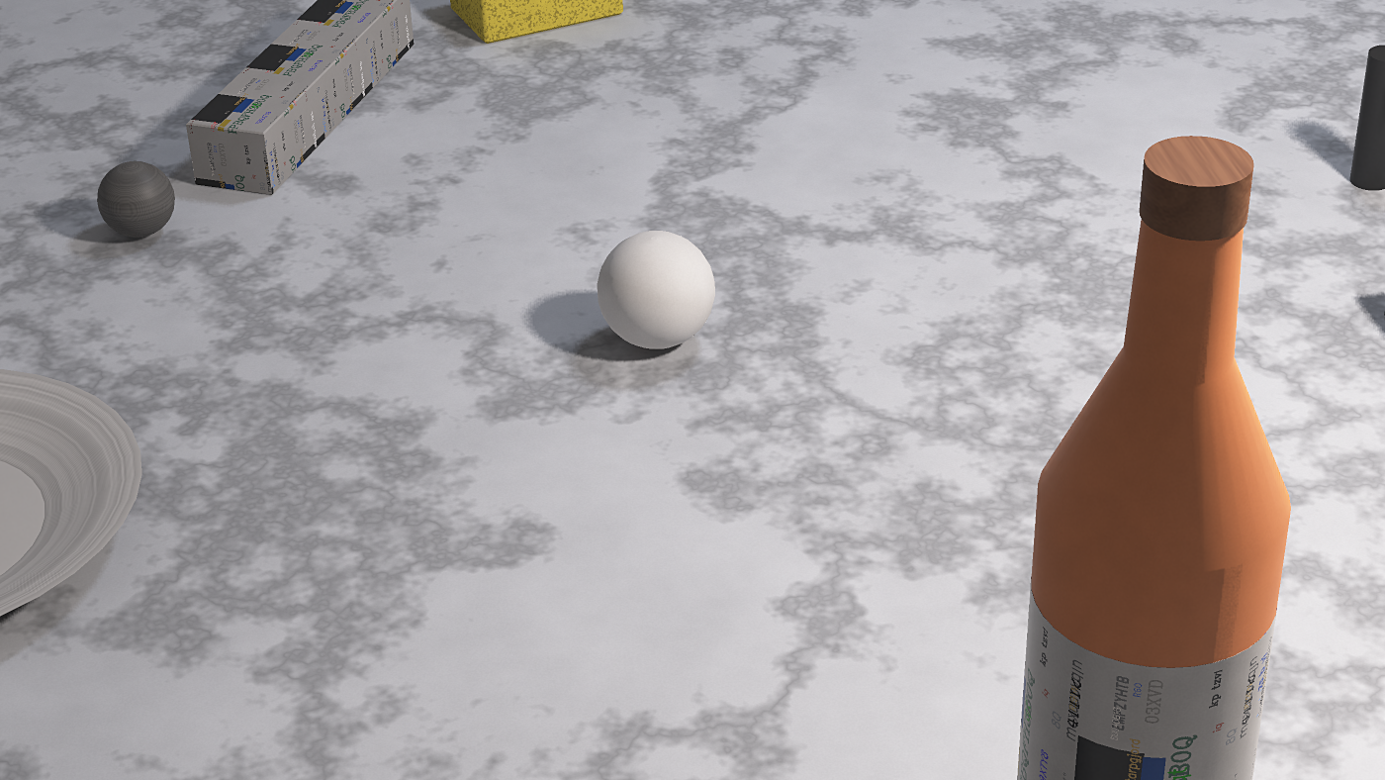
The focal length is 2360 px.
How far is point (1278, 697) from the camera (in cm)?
92.0
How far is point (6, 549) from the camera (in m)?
1.013
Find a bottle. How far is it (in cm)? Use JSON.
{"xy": [1160, 516], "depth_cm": 68.5}
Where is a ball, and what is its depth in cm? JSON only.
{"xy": [136, 199], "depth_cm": 121.9}
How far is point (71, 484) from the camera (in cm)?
104.3
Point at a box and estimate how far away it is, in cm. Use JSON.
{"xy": [297, 93], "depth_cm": 129.8}
